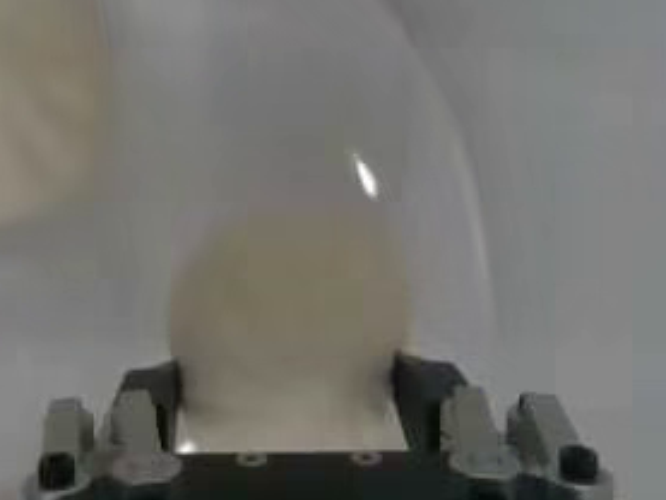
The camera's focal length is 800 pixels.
At what distance from the camera does the surface at <659, 292> appear?
Answer:
345 millimetres
At what distance from the camera does the surface at <611, 133> appear?
Answer:
328 millimetres
At what distance from the camera does the surface at <126, 56> appear?
Answer:
240 millimetres
